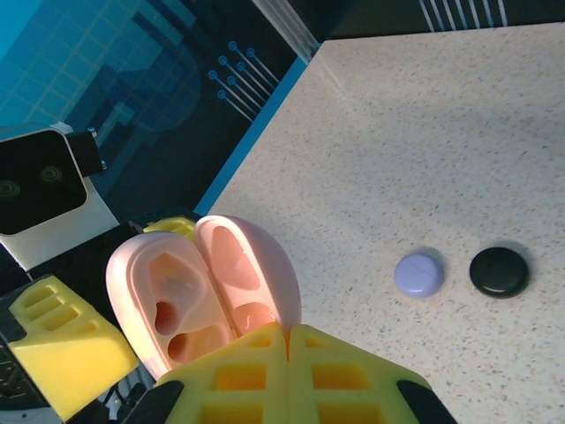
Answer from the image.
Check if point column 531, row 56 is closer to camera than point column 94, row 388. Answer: no
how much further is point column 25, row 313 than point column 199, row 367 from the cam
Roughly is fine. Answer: 6cm
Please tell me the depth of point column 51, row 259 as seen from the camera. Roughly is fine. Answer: 17cm
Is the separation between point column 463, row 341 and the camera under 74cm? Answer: yes
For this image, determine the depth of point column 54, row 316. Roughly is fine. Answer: 12cm
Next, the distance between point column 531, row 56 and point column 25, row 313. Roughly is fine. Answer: 54cm
